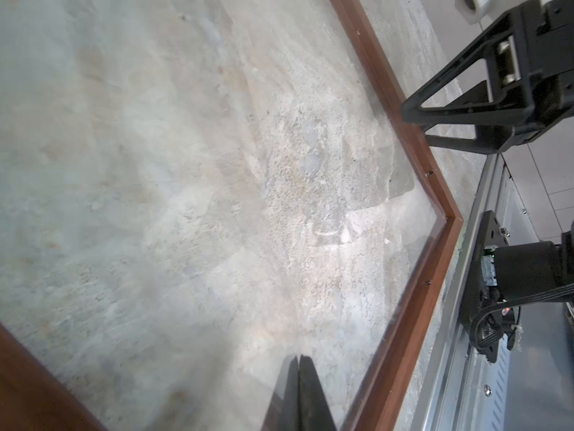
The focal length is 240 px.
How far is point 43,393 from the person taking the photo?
3.10 inches

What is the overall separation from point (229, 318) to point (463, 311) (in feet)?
0.84

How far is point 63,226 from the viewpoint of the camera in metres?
0.09

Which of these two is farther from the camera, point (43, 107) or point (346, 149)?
point (346, 149)

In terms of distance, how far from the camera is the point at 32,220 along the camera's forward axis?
0.294 ft

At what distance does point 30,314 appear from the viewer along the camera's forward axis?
8.3cm

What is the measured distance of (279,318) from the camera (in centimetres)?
13.3

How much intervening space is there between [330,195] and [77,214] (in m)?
0.14

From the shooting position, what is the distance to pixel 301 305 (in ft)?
0.47

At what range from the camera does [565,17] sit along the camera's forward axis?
0.16 metres

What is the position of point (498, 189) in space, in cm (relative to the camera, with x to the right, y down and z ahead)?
(38.0, -4.2, 42.1)

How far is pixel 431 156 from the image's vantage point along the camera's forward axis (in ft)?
0.89

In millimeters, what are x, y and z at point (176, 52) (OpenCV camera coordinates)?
(-60, -83, 138)

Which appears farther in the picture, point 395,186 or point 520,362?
point 520,362

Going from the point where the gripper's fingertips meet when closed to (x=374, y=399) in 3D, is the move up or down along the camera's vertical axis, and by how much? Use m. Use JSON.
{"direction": "down", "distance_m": 0.059}

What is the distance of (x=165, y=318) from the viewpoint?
0.342 feet

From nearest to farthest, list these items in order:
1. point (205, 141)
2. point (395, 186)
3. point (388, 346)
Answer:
point (205, 141) < point (388, 346) < point (395, 186)

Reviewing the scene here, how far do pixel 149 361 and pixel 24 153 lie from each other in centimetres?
8.7

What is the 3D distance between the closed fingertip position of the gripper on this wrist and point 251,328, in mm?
38

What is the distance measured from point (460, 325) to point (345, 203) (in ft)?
0.62

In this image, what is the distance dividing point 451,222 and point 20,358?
1.117 ft

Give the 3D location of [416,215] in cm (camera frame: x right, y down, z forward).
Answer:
(13.4, 0.1, 24.4)

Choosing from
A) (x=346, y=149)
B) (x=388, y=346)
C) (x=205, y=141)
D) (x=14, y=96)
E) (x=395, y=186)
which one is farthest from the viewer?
(x=395, y=186)

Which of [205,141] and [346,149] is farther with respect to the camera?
[346,149]

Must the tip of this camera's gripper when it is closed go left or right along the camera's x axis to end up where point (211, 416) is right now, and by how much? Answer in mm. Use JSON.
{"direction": "left", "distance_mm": 36}

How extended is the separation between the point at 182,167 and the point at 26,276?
69 mm

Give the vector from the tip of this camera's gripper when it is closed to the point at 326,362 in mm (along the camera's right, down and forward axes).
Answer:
(22, 29, 53)
